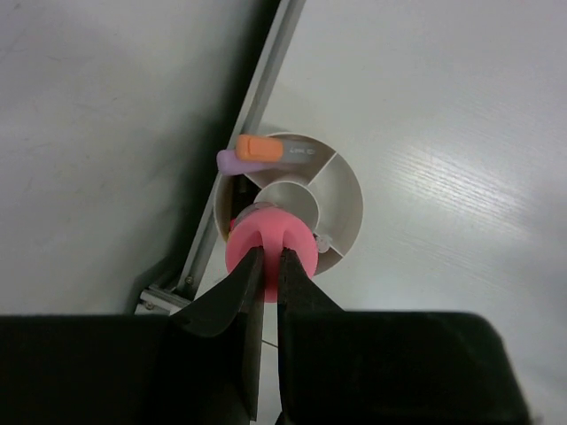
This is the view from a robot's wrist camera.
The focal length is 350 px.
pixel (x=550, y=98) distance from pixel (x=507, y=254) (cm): 18
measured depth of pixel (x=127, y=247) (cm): 42
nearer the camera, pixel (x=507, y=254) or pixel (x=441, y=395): pixel (x=441, y=395)
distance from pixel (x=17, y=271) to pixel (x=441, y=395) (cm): 32
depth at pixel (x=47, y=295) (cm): 31
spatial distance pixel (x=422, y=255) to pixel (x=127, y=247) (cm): 36
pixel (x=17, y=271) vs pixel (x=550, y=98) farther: pixel (x=550, y=98)
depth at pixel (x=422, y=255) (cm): 43
